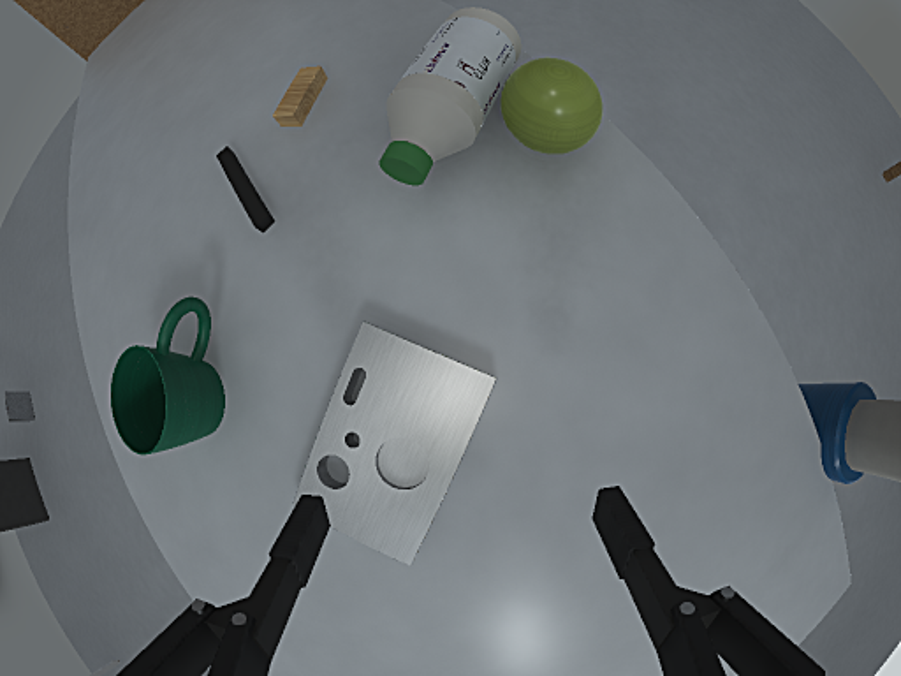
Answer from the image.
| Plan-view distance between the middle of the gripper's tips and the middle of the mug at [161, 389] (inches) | 8.3 |
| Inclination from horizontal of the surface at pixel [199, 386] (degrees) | 84 |
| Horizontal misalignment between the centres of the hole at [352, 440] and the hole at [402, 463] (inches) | 1.3 |
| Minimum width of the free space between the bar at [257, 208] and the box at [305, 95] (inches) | 1.9 |
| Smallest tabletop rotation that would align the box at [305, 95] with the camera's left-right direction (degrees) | 76 |
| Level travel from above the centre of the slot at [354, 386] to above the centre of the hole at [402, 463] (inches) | 2.1 |
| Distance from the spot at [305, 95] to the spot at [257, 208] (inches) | 4.2 |
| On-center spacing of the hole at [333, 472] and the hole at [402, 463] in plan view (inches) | 1.7 |
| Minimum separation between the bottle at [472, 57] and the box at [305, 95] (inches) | 3.6 |
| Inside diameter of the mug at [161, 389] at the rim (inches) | 2.7 |
